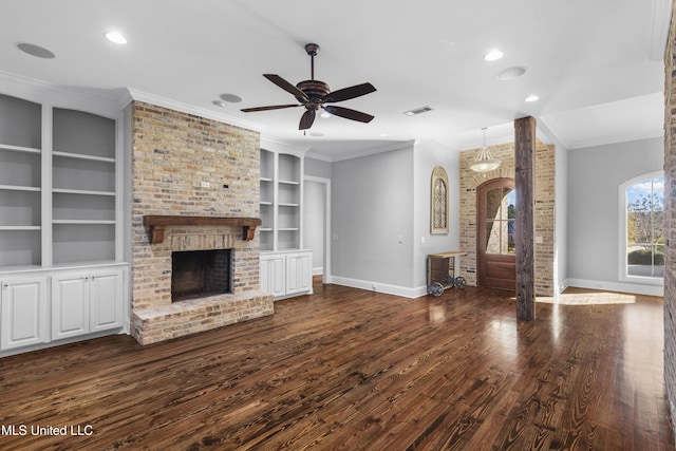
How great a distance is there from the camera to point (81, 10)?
7.89ft

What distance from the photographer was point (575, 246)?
277 inches

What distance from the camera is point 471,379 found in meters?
2.86

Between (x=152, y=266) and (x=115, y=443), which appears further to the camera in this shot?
(x=152, y=266)

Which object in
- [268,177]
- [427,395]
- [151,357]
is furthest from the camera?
[268,177]

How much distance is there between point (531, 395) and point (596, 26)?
2886mm

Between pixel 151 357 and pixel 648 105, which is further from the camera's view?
pixel 648 105

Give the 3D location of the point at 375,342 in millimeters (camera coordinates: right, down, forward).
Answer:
(425, 1329, 3762)

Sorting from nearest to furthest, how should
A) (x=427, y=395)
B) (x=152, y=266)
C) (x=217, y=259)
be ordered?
(x=427, y=395) → (x=152, y=266) → (x=217, y=259)

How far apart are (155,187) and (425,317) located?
4.01 metres

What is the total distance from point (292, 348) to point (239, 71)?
2927 millimetres

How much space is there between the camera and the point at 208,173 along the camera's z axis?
462cm

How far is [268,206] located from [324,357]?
3459mm

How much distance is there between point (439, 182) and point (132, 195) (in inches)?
215

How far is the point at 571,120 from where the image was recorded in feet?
17.8

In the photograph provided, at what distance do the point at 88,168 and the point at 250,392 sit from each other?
3.52 meters

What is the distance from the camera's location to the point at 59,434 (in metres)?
2.13

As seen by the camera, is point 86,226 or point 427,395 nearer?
point 427,395

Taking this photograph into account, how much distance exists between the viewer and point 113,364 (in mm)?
3193

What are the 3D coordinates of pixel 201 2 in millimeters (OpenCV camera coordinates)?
(-954, -1555, 2316)

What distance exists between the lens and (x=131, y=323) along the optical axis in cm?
402

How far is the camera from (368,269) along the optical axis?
6820mm

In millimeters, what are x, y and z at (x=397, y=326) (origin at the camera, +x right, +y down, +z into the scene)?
(780, 1326, 4340)
